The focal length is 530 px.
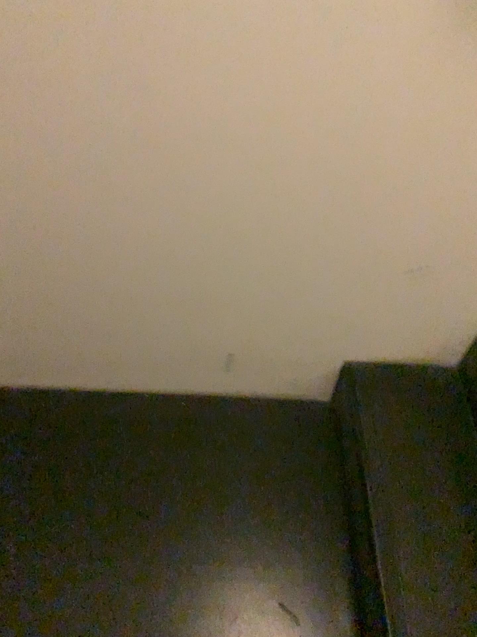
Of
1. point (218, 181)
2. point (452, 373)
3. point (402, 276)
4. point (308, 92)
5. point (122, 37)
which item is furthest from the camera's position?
point (452, 373)

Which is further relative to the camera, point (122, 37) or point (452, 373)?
point (452, 373)

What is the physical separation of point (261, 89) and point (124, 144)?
23cm

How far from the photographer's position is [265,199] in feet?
2.98

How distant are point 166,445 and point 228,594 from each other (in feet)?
1.18

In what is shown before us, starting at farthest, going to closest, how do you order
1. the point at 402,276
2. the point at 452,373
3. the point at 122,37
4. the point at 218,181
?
1. the point at 452,373
2. the point at 402,276
3. the point at 218,181
4. the point at 122,37

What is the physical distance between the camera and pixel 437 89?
0.76 m

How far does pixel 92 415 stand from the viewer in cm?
131

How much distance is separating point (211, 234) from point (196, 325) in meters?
0.27

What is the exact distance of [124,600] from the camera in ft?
3.46

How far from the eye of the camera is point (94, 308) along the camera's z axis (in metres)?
1.13

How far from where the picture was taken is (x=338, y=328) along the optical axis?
1.18 meters

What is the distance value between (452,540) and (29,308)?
3.17 ft

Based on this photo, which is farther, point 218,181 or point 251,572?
point 251,572

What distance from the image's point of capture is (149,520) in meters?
1.16

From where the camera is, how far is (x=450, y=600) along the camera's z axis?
36.9 inches

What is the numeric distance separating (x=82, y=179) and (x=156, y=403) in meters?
0.66

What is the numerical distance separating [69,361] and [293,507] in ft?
2.06

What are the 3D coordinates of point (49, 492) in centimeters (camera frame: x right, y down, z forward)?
(-42, 41, 118)

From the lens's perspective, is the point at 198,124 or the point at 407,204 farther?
the point at 407,204

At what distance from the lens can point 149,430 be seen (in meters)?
1.30

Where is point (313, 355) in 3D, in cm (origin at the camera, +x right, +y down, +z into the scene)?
(18, 10, 125)

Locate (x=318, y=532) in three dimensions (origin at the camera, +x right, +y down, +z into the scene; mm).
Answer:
(177, 485, 1161)
